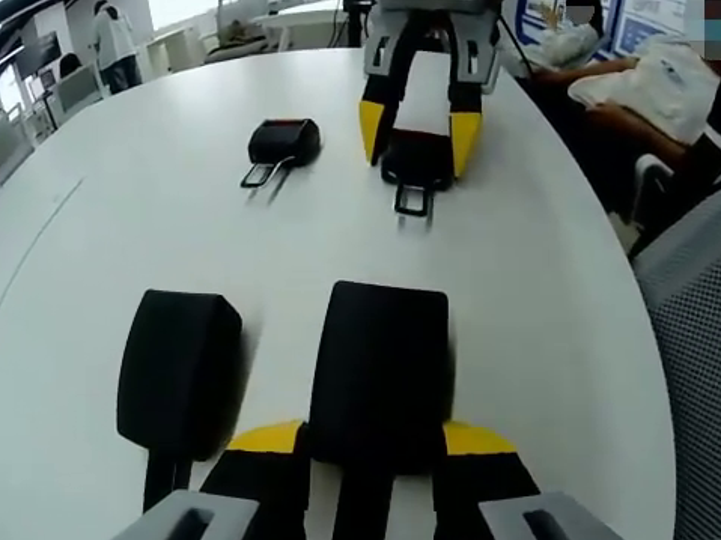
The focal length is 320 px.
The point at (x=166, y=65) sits 120.0 inches from the camera.
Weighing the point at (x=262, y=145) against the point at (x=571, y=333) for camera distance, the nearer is the point at (x=571, y=333).
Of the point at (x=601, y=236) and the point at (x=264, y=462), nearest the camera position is the point at (x=264, y=462).
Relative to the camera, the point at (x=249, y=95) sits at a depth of 14.8 inches.
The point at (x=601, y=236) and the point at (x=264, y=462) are 10.0 inches apart.
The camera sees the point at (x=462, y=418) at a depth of 4.9 inches.
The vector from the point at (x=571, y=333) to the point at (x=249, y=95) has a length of 17.7 inches.
